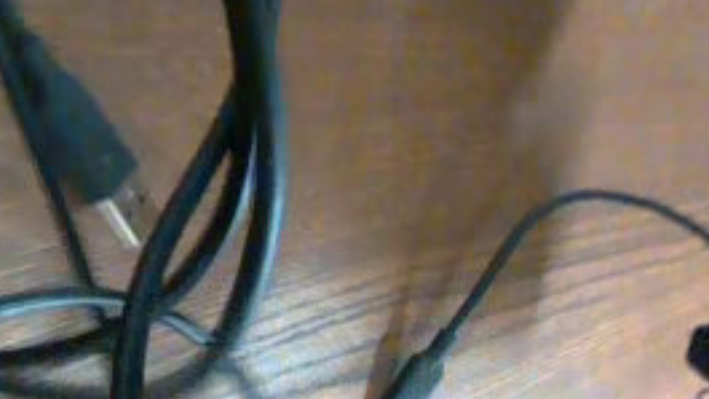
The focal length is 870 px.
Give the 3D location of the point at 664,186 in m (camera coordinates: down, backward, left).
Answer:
(-0.007, -0.447, -0.145)

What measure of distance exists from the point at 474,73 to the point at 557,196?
0.08 m

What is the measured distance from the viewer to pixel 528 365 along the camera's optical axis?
1.164ft

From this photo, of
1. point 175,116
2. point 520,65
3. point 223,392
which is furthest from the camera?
point 520,65

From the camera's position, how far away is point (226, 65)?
21.8 cm

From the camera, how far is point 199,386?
220 mm

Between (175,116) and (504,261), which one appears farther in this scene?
(504,261)

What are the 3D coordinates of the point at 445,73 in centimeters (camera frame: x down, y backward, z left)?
(-4.2, -29.4, -2.9)

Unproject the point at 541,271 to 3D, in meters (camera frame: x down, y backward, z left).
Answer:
(0.028, -0.358, -0.071)

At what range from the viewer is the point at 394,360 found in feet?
0.94

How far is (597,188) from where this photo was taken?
1.282 ft

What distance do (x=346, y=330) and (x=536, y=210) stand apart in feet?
0.38

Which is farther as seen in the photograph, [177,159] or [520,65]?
[520,65]

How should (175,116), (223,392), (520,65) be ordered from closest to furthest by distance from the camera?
(175,116), (223,392), (520,65)

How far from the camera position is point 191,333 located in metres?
0.21

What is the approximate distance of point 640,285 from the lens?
43.4 centimetres

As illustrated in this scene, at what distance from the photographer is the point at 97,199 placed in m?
0.18

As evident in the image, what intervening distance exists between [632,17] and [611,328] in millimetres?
137

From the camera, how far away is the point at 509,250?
0.34 m

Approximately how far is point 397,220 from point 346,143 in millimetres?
36

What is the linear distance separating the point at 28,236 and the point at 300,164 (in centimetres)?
8.7

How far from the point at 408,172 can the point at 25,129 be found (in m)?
0.14
